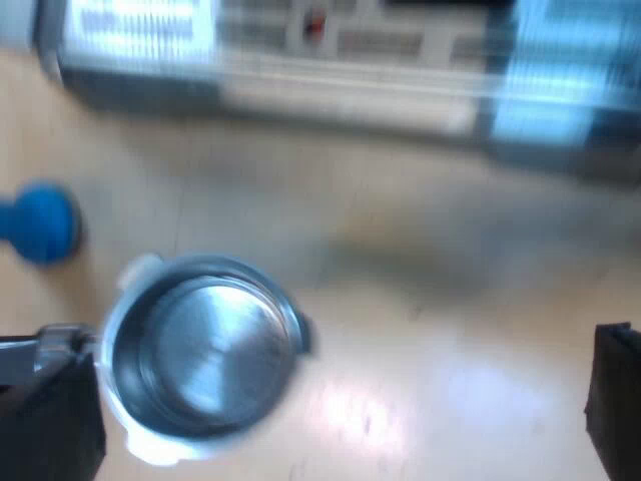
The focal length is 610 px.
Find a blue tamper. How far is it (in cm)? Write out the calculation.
Position in the image: (39, 220)
Edges: (42, 182), (42, 265)
Apparent size = 265 − 182 = 83 px
True size ≈ 5.0 cm
Distance from the camera = focal length × true size / apparent size = 610 × 5.0 / 83 = 36.7 cm
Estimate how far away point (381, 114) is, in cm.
28.4
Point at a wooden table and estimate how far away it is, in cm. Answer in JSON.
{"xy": [451, 331], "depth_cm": 29.7}
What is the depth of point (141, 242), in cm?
36.5
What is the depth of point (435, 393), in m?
0.299
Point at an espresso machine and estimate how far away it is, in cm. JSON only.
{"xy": [300, 69], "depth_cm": 26.8}
